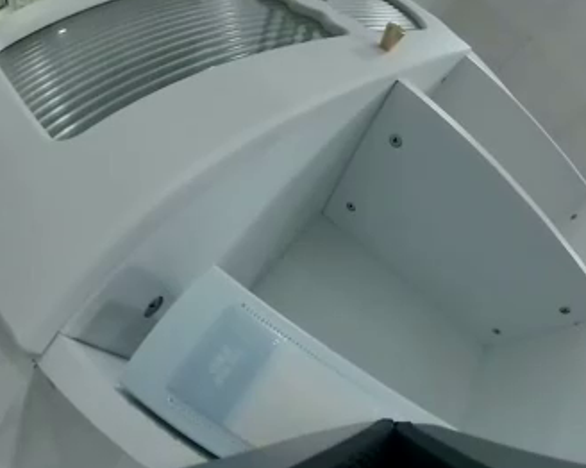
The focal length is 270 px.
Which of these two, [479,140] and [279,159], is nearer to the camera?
[279,159]

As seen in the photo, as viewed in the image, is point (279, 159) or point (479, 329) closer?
point (279, 159)

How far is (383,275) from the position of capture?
40.3cm

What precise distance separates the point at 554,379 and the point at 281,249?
406mm

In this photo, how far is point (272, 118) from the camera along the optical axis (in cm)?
14.9

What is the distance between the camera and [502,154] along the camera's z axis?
432mm

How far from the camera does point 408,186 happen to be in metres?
0.304

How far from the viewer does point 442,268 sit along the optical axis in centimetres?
33.9

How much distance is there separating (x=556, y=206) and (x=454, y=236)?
0.353 metres

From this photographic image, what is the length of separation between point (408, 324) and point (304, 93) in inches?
13.51

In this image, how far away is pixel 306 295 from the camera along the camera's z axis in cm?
36.6

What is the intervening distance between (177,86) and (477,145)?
0.254 m

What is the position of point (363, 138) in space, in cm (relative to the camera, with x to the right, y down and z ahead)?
(7.6, -11.3, 30.9)

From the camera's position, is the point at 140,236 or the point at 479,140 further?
the point at 479,140

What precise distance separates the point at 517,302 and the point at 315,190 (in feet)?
1.024

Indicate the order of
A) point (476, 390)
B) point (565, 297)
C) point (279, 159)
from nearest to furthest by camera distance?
point (279, 159), point (565, 297), point (476, 390)

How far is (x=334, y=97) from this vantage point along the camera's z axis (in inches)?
6.98

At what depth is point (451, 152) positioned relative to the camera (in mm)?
246

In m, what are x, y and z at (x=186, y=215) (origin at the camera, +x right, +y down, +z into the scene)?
(-0.052, -0.010, 0.138)

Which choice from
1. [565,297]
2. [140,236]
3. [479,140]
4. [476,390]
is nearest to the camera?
[140,236]

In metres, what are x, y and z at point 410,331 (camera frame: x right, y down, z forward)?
(0.173, 0.146, 0.363)

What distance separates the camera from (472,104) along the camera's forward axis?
0.430 m

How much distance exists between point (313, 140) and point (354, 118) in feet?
0.198
